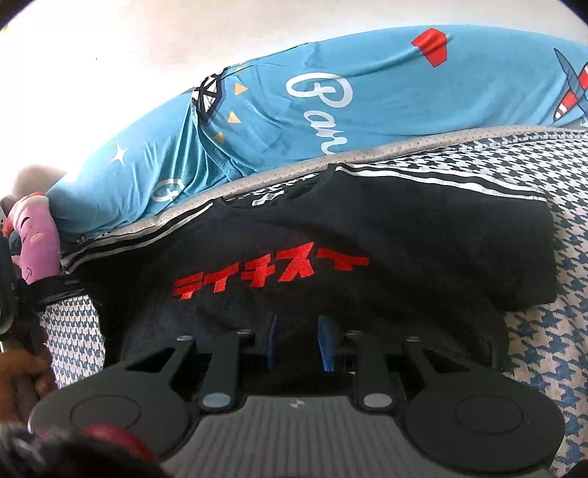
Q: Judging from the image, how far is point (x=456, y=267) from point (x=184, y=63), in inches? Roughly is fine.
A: Around 20 in.
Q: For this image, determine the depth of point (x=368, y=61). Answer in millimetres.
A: Somewhere near 286 mm.
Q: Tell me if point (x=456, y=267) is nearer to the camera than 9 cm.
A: nope
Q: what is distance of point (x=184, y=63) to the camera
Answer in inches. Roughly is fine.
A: About 14 in.
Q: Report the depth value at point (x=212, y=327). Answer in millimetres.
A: Around 243 mm.
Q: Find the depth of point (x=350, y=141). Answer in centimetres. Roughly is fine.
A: The depth is 35 cm.
